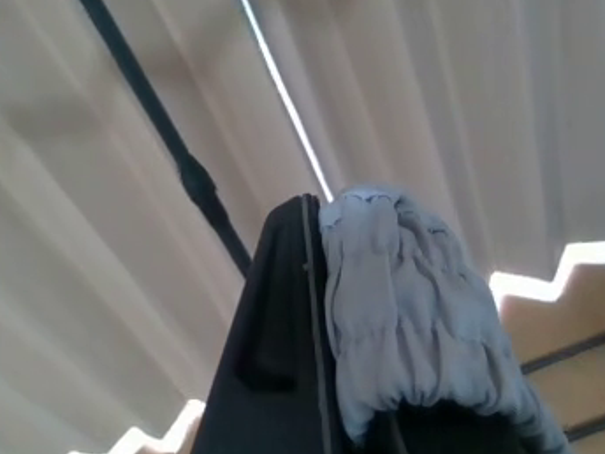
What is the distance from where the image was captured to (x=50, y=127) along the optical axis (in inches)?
33.23

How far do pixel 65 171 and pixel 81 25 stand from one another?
237 mm

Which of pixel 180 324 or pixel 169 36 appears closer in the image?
pixel 169 36

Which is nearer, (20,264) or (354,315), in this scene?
(354,315)

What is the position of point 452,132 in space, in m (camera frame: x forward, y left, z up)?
(1.006, -0.254, 0.163)

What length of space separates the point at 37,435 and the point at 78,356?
30.0cm

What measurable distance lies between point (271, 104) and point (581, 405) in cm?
81.7

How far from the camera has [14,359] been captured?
1.126m

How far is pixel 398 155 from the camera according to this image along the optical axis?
1.026 meters

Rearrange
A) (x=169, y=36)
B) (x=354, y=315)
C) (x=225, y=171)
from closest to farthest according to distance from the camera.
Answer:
(x=354, y=315), (x=169, y=36), (x=225, y=171)

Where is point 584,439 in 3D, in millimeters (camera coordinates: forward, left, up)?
(1070, -514, -388)

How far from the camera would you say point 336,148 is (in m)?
0.981

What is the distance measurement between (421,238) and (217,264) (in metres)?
0.989

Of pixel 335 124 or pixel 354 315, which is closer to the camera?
pixel 354 315

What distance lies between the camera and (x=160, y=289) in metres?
1.088

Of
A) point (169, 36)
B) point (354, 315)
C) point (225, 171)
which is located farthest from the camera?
point (225, 171)

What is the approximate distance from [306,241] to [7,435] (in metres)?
1.440

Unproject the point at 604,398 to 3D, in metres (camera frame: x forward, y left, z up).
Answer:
(1.111, -0.569, -0.325)

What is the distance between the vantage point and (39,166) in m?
0.868

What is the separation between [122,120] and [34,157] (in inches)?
5.83

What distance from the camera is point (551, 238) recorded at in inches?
47.21

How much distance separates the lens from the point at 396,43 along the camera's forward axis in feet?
2.863

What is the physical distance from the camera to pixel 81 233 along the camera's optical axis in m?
0.967
